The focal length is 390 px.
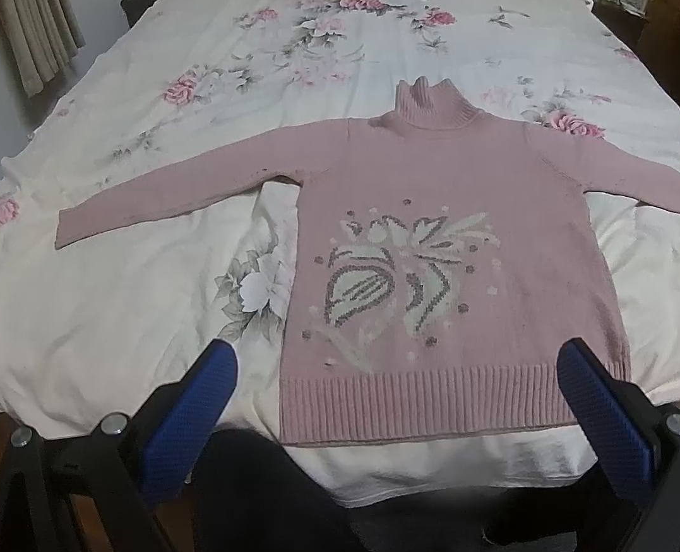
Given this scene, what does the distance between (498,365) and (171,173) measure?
1.843 feet

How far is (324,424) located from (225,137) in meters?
0.501

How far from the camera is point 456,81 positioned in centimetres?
71.0

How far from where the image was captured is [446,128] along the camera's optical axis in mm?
634

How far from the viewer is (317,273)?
1.568ft

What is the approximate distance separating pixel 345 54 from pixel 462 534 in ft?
3.629

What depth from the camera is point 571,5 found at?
3.220 ft

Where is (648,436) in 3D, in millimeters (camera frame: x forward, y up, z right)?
(59, -37, 64)

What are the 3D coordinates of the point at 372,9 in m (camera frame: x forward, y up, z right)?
(0.915, 0.756, 0.069)

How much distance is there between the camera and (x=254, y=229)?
51.3 cm

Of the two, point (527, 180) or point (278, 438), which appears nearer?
point (278, 438)

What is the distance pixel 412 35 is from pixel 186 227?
73.4cm

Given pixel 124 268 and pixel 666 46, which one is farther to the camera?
pixel 666 46

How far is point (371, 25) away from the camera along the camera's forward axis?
0.865m

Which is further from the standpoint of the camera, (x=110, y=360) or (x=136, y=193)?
(x=136, y=193)

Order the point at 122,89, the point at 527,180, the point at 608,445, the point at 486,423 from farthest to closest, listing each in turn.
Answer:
the point at 122,89 → the point at 527,180 → the point at 486,423 → the point at 608,445

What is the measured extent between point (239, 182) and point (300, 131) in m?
0.156

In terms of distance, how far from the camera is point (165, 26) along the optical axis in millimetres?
918

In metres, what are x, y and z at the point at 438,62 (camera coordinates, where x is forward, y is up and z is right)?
(0.757, 0.481, 0.211)

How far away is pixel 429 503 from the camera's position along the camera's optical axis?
71.2 centimetres

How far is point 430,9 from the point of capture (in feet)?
2.980

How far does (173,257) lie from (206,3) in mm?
1015

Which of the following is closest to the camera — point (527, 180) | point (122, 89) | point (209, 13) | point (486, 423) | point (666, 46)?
point (486, 423)
